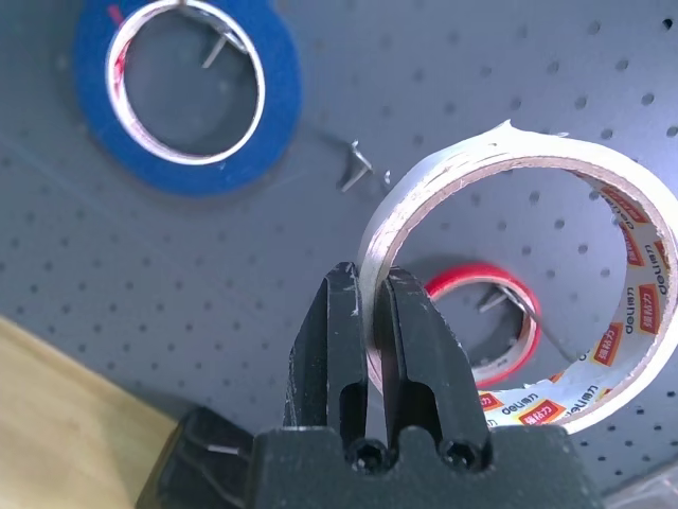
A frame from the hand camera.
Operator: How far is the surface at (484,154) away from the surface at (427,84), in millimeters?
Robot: 142 mm
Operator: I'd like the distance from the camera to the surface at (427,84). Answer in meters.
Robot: 0.225 m
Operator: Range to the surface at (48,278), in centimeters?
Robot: 28.5 cm
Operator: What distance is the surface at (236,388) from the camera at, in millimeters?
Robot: 318 mm
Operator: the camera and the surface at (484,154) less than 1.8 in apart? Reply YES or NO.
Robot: NO
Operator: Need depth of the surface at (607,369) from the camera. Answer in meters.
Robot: 0.134 m
